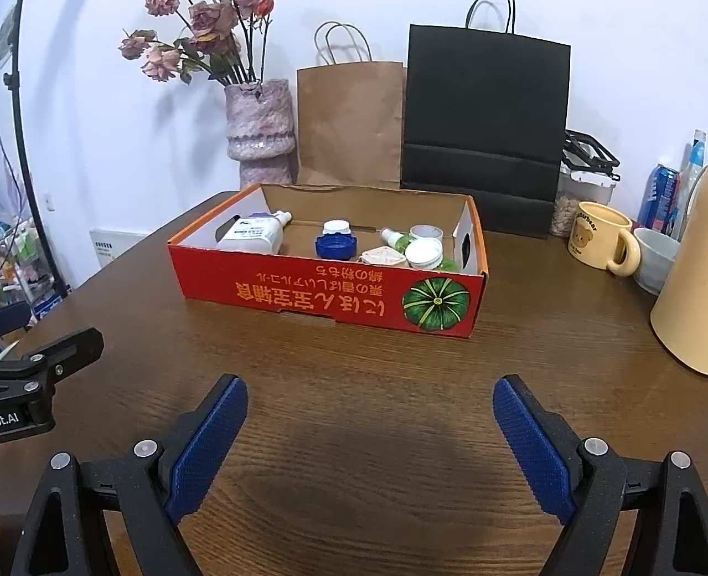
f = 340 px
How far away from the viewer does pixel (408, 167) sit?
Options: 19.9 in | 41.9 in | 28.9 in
19.9 in
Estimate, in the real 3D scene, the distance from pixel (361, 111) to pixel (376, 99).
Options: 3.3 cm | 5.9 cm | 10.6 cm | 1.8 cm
3.3 cm
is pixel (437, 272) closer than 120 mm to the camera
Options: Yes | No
No
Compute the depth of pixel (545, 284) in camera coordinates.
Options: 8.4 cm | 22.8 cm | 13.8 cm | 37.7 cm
37.7 cm
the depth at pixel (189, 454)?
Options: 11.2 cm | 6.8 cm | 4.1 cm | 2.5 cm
6.8 cm
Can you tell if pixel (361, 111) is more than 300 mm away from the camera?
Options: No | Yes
Yes
